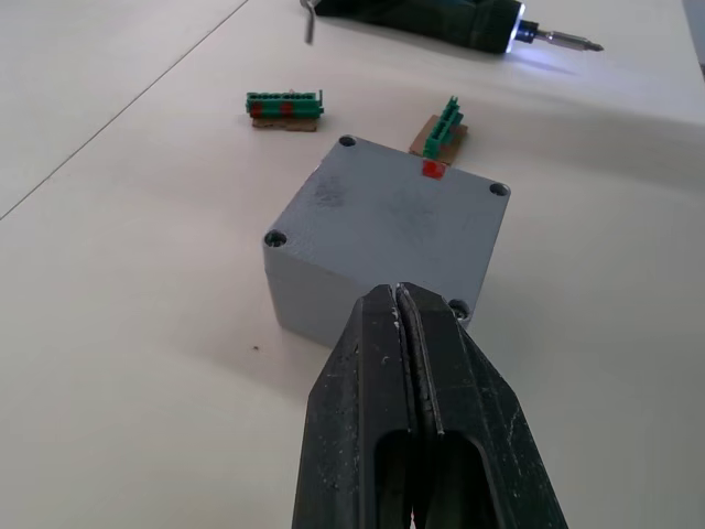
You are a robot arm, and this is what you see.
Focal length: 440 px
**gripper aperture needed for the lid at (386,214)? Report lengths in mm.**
67 mm

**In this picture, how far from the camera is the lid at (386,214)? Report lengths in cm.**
14.6 cm

